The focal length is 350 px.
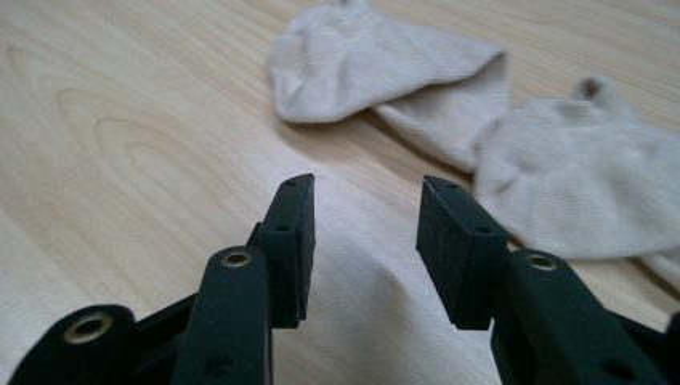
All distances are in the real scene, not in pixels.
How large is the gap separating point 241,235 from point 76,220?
5.9 cm

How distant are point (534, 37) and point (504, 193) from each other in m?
0.127

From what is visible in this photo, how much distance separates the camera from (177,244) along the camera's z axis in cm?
12.2

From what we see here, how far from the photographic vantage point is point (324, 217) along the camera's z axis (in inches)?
5.16

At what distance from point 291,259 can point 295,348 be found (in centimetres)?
4.7

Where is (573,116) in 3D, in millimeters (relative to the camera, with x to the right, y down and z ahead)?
(106, -35, 157)

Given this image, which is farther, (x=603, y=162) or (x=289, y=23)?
(x=289, y=23)

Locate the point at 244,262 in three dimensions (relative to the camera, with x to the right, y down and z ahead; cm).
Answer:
(-1.9, 1.4, 6.9)

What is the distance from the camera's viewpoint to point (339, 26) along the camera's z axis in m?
0.178

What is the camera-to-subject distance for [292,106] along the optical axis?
153mm

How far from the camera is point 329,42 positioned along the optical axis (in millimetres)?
171

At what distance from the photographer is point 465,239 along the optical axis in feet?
0.237

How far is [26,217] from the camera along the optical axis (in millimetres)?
123

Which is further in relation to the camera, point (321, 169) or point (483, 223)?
point (321, 169)

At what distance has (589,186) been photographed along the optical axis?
145 millimetres

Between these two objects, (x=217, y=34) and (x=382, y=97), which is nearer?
(x=382, y=97)
